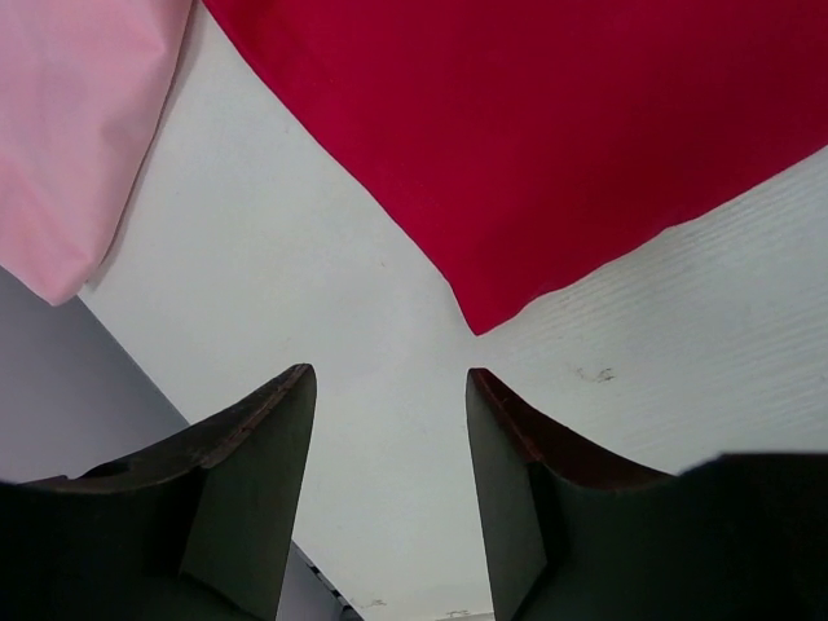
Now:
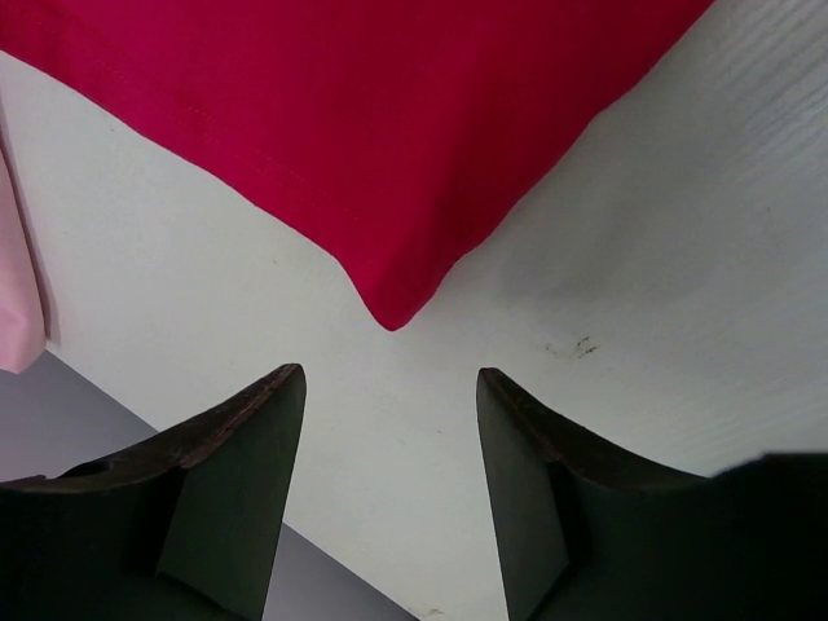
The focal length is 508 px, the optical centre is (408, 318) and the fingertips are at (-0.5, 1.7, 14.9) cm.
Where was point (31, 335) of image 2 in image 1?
[85, 273]
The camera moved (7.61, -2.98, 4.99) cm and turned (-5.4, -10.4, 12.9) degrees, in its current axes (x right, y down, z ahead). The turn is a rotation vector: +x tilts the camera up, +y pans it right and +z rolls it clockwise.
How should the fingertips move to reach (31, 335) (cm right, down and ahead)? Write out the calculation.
In image 1: (85, 273)
Lens distortion: small
With the camera's turn undone = (85, 273) rotated by (5.4, 10.4, -12.9) degrees = (193, 288)
Parallax in x = 193 - 31 = 162 px
Pixels from centre = 193 - 408 = -215 px
Depth = (focal length * move right - pixels from centre * move ahead) / parallax = (508 * 7.61 - (-215) * 4.99) / 162 = (3865.88 - (-1072.85)) / 162 = 4938.73 / 162 = 30.5 cm
Right of the camera ≈ -23.0 cm
Down from the camera ≈ 1.0 cm
From the fingertips = (right, down, depth) - fingertips = (-23.0, 1.0, 30.5) - (-0.5, 1.7, 14.9) = (-22.5, -0.7, 15.6) cm
Between the fingers? no
